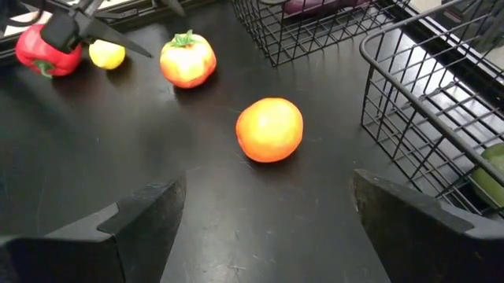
How far is it from the fingertips to the round orange fruit @ 269,130?
Approx. 0.165 meters
